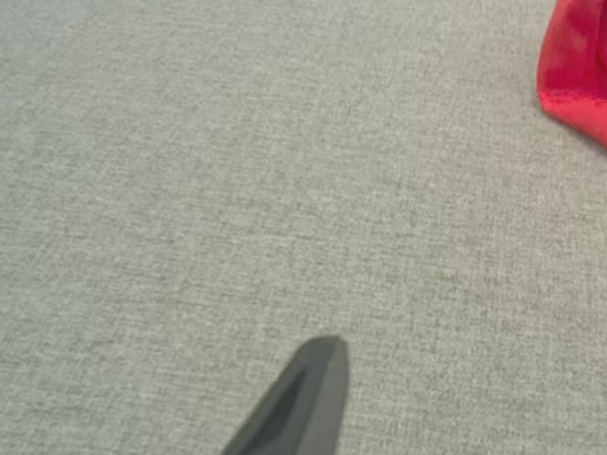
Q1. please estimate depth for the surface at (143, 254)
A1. about 8.3 inches

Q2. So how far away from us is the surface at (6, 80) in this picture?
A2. about 11.4 inches

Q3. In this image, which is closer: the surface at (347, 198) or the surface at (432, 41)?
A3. the surface at (347, 198)

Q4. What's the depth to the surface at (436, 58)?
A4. about 11.3 inches

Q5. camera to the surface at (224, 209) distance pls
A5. about 8.8 inches

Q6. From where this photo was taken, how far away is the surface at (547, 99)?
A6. about 9.9 inches

